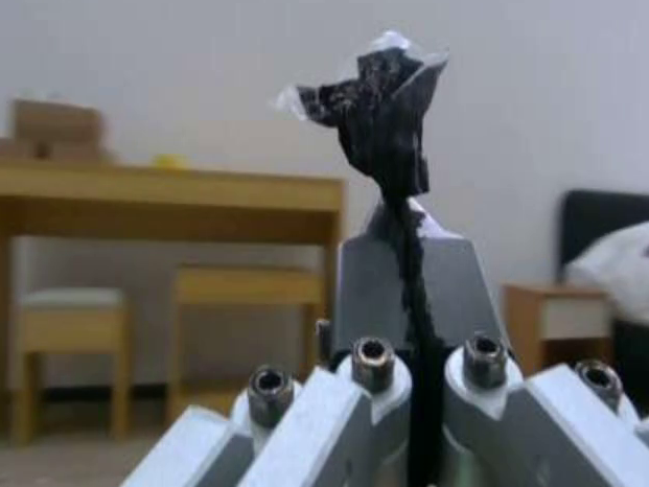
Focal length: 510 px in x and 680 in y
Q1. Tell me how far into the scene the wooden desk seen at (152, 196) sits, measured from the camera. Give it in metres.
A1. 1.914

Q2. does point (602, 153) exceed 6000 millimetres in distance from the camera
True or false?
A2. false

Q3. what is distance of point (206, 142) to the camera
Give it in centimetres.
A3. 240.4

